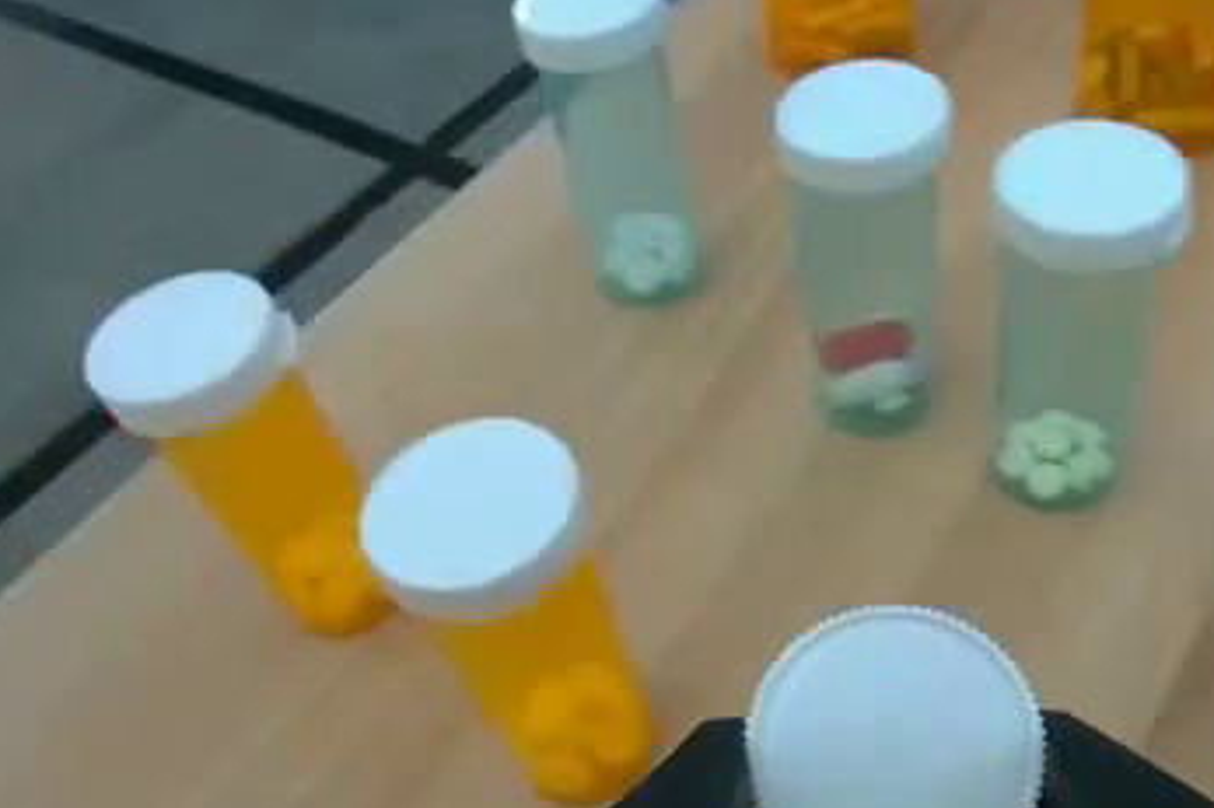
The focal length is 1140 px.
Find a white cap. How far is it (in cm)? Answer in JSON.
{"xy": [890, 715], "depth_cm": 10.1}
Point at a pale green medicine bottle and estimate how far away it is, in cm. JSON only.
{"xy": [1093, 180], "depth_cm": 15.9}
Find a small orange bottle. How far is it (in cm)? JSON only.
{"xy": [1170, 43], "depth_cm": 23.8}
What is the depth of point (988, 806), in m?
0.097
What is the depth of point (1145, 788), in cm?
8.8
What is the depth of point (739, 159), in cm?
27.0
